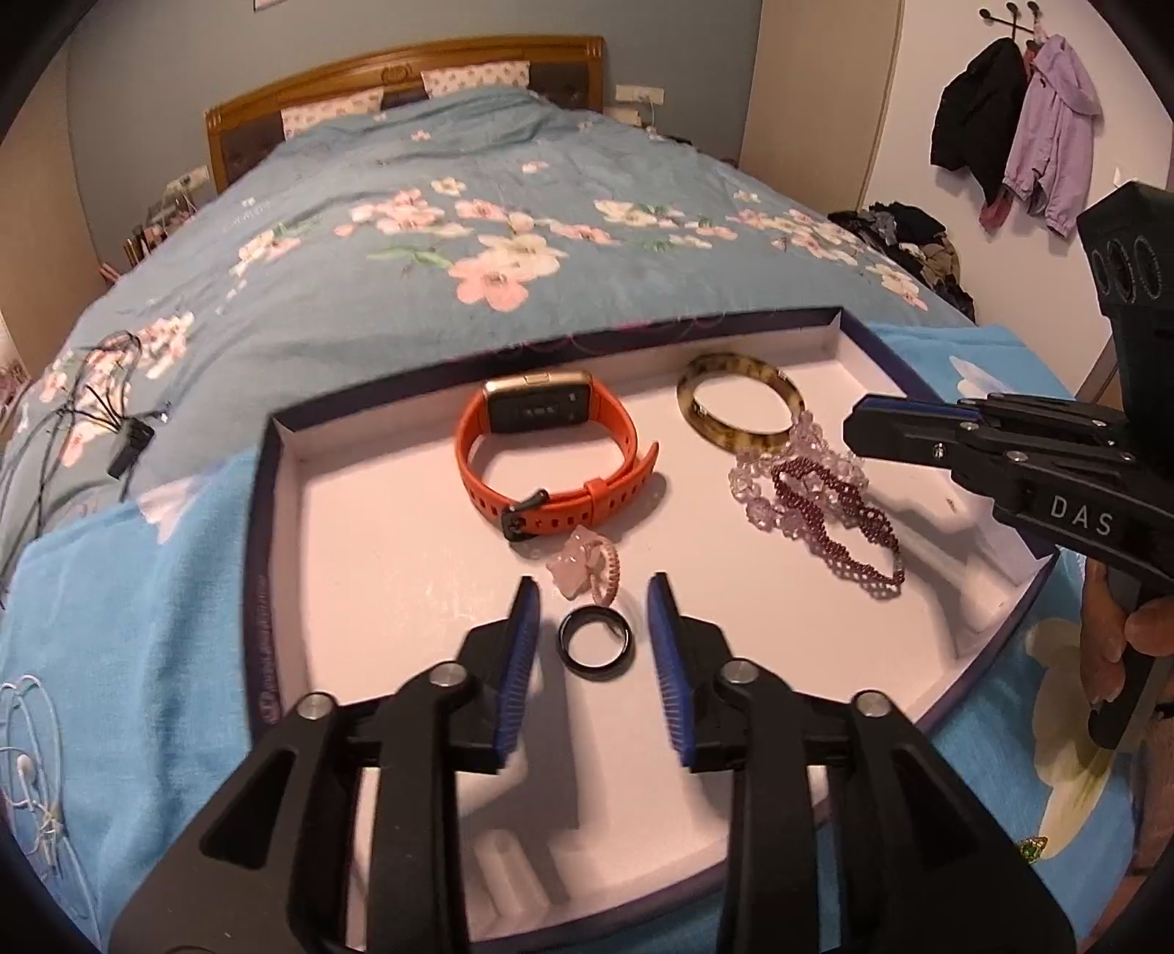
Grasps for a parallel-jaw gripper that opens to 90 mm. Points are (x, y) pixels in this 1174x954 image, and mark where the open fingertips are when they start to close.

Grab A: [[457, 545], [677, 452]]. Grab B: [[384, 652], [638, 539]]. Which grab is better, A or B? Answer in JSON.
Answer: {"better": "A", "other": "slips"}

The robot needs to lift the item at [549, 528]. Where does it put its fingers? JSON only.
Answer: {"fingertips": [[453, 524], [631, 410]]}

